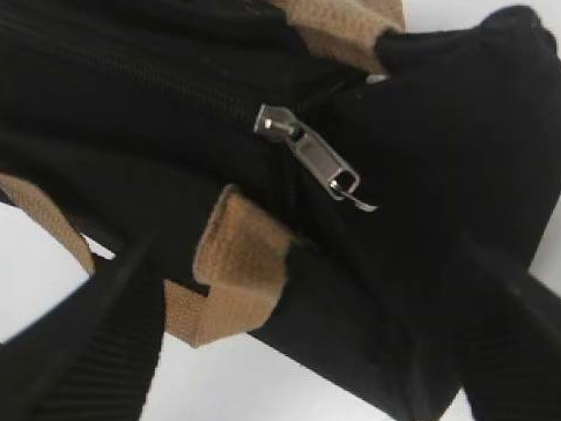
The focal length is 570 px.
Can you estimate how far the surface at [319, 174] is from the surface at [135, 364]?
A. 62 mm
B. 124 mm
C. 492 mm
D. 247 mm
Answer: A
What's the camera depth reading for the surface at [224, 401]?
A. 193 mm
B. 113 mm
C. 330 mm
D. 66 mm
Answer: C
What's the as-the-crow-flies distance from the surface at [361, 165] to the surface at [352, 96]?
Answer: 20 mm
